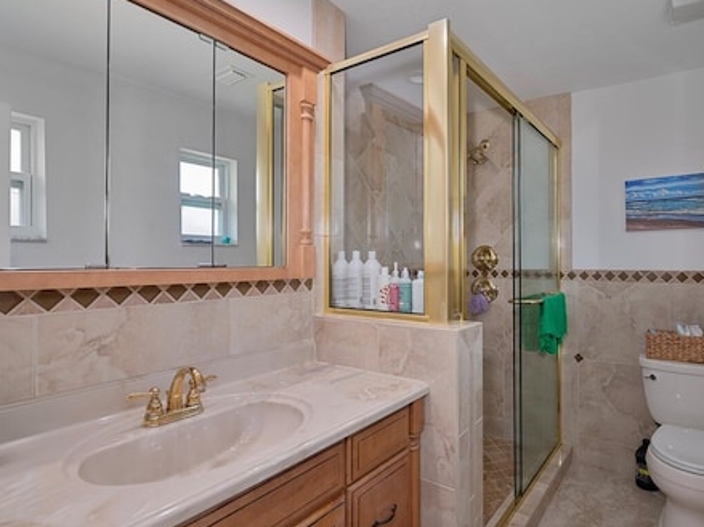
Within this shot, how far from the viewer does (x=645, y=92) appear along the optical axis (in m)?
2.26

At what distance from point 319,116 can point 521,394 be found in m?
1.71

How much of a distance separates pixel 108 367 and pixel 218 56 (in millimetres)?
1021

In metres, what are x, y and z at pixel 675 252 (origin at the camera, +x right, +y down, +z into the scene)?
(1.88, -0.06, 2.13)

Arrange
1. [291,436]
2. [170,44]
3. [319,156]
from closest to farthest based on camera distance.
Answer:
1. [291,436]
2. [170,44]
3. [319,156]

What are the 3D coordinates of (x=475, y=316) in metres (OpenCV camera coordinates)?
(0.72, 0.31, 2.24)

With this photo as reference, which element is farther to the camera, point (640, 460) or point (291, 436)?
point (640, 460)

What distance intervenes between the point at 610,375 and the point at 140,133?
2.63 m

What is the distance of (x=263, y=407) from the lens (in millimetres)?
1250

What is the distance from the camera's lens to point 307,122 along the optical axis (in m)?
1.66

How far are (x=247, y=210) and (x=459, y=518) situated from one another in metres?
1.26

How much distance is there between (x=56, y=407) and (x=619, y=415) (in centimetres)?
267

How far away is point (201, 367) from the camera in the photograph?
4.35 ft

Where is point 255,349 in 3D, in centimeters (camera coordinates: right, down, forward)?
(-32, 31, 147)

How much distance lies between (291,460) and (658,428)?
208 cm

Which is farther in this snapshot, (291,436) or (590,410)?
(590,410)

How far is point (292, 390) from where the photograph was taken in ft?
4.29

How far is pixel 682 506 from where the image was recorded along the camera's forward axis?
1.54m

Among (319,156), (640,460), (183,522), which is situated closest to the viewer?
(183,522)

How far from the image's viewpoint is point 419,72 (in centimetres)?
148

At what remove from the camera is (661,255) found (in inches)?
85.2

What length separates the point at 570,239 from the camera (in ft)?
8.18

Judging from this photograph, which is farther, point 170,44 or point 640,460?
point 640,460
